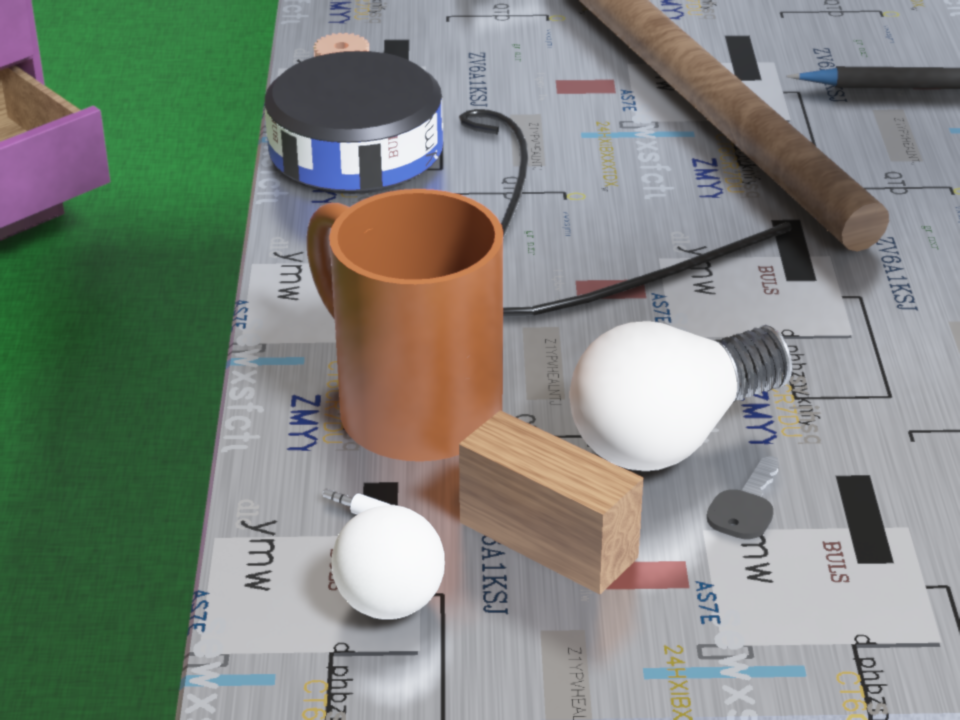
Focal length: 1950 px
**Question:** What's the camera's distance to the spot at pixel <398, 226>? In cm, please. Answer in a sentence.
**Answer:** Along the camera's viewing axis, the spot at pixel <398, 226> is 77.3 cm out.

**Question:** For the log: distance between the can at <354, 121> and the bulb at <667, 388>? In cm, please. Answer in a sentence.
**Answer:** The estimated distance from the bulb at <667, 388> to the can at <354, 121> is 25.5 cm.

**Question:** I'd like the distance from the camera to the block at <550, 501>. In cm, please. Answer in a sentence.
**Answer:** The camera is separated from the block at <550, 501> by 69.6 cm.

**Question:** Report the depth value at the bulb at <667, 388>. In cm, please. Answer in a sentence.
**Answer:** The bulb at <667, 388> is at a depth of 72.4 cm.

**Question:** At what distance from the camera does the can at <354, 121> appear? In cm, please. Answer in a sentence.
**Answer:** The depth of the can at <354, 121> is 90.8 cm.

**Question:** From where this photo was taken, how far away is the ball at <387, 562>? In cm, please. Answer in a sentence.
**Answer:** The range from the camera to the ball at <387, 562> is 67.0 cm.

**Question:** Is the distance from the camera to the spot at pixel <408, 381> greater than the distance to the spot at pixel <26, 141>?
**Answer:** no

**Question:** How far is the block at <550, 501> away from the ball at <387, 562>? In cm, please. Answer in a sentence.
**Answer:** As the crow flies, the block at <550, 501> to the ball at <387, 562> is 6.6 cm.

